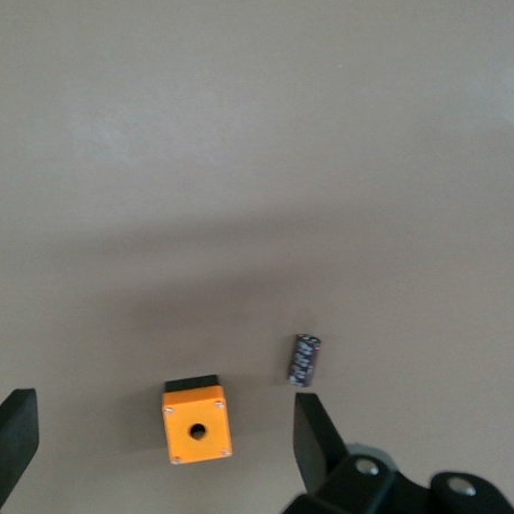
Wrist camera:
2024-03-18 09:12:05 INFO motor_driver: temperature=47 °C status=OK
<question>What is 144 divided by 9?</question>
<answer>144 divided by 9 is 16.</answer>
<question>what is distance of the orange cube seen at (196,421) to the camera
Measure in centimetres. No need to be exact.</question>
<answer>52 cm</answer>
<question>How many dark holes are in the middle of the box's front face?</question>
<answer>There is one dark hole in the middle of its front face.</answer>
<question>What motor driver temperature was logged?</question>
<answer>47 °C</answer>
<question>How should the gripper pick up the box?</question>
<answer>Close the jaws gently on two opposite sides of the box and lift it straight up.</answer>
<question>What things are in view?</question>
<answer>An orange and black box with a hole, a small dark cylinder with pale markings, and black gripper jaws are in view over a plain greyish surface.</answer>
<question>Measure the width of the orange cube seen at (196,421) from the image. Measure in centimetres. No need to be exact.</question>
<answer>8 cm</answer>
